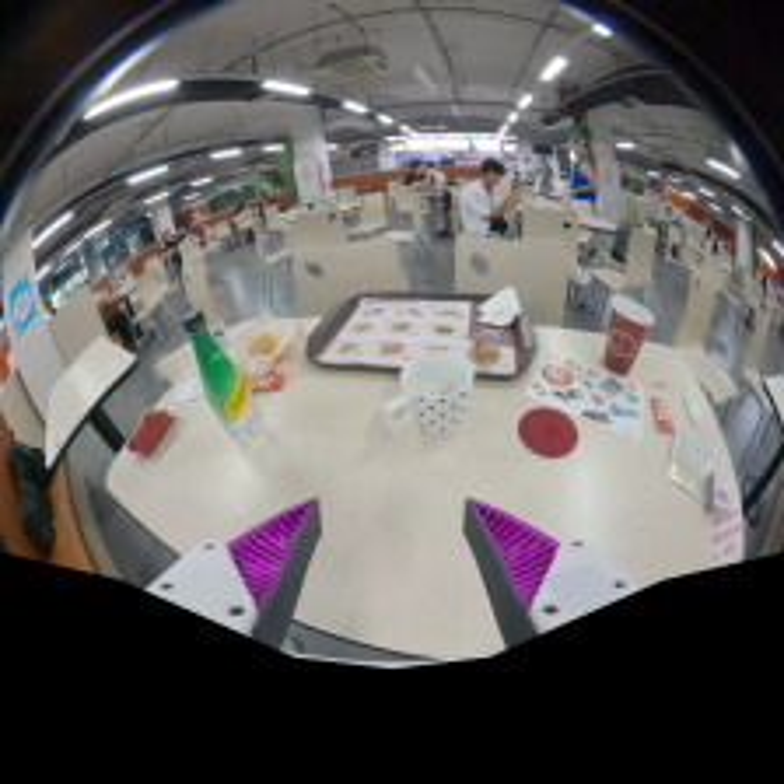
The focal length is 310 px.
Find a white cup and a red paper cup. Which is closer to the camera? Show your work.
White cup: pixel (439, 386), depth ≈ 42.1 cm
Red paper cup: pixel (631, 323), depth ≈ 37.0 cm
Comparison: 37.0 < 42.1
Answer: red paper cup
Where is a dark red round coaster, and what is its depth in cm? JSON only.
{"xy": [544, 432], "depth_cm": 37.9}
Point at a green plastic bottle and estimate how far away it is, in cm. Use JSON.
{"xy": [225, 390], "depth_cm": 32.4}
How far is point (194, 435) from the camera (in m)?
0.450
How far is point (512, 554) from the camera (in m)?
0.093
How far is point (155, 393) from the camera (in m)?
2.044
